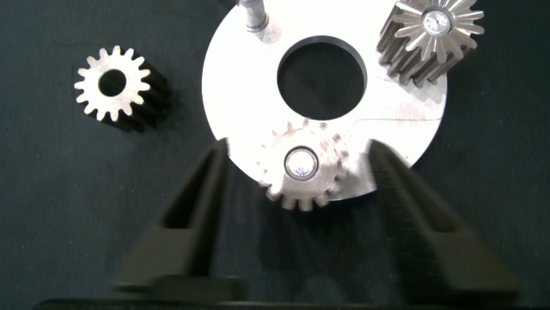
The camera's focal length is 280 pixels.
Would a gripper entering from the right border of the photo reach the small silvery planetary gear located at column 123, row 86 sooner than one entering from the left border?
No.

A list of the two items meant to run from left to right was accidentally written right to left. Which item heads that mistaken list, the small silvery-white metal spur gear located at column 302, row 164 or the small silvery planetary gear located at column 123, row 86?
The small silvery-white metal spur gear.

